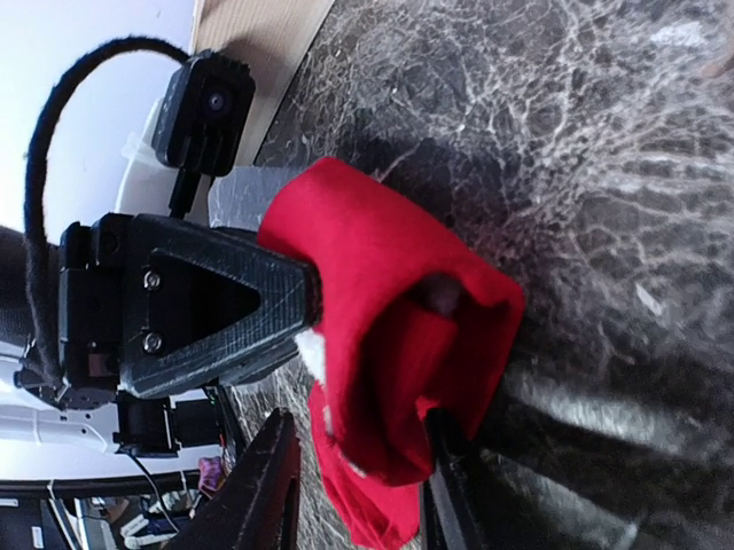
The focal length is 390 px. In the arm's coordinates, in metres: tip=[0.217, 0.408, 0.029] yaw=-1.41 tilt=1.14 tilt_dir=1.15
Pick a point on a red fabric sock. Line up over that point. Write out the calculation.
Red fabric sock: at (401, 360)
Spot straight below the gripper: (360, 415)
Offset right in the picture ≈ 0.005 m
Offset up in the picture ≈ 0.013 m
Picture right, in the arm's axes = (cos(yaw), sin(yaw)) = (cos(-1.41), sin(-1.41)) = (0.160, -0.987)
Picture up, in the arm's axes = (-sin(yaw), cos(yaw)) = (0.987, 0.160)
Move = offset right × picture right + offset up × picture up = 0.005 × (0.160, -0.987) + 0.013 × (0.987, 0.160) = (0.014, -0.003) m
New position = tip + move = (0.217, 0.408) + (0.014, -0.003) = (0.231, 0.405) m
Length of the move = √(0.014² + (-0.003)²) = 0.014 m
Already lined up (within 0.02 m)? 0.014 < 0.02, so yes
